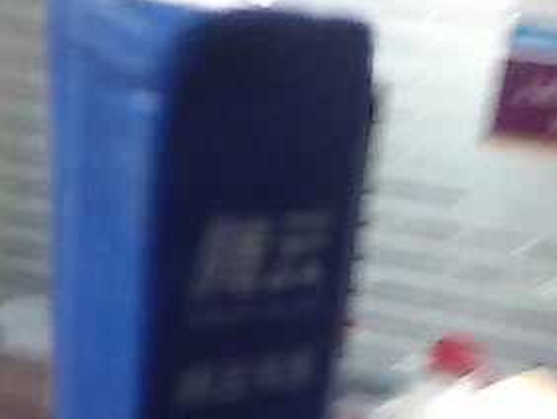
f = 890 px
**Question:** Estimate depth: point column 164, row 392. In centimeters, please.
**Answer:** approximately 6.0 centimeters

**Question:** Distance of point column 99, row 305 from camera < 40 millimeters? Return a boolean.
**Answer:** false

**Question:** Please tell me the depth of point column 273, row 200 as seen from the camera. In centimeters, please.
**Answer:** approximately 6.1 centimeters

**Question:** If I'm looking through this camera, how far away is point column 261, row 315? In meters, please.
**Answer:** approximately 0.062 meters

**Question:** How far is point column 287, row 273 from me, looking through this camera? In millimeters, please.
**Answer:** approximately 63 millimeters

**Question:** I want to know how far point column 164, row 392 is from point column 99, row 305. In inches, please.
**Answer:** approximately 0.3 inches

